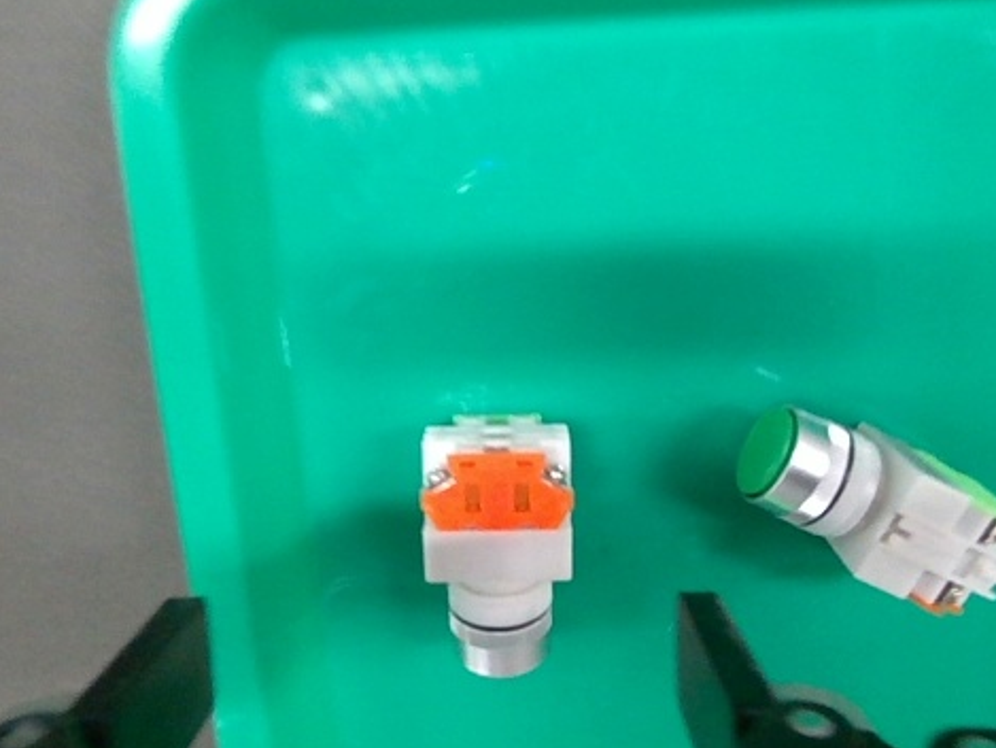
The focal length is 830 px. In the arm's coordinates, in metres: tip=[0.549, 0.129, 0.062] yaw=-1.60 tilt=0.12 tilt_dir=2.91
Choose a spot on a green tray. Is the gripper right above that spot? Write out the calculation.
Green tray: at (642, 162)
Spot straight below the gripper: (460, 563)
Error right in the image ~ 0.047 m
Error up in the image ~ 0.095 m
Image right, in the arm's axes = (cos(yaw), sin(yaw)) = (cos(-1.60), sin(-1.60)) = (-0.029, -1.000)
Image up, in the arm's axes = (-sin(yaw), cos(yaw)) = (1.000, -0.029)
Move = error right * image right + error up * image up = 0.047 * (-0.029, -1.000) + 0.095 * (1.000, -0.029) = (0.094, -0.050) m
New position = tip + move = (0.549, 0.129) + (0.094, -0.050) = (0.643, 0.079) m
Distance to move = sqrt(0.094**2 + (-0.050)**2) = 0.106 m
Lined up (within 0.02 m)? 0.106 >= 0.02, so no
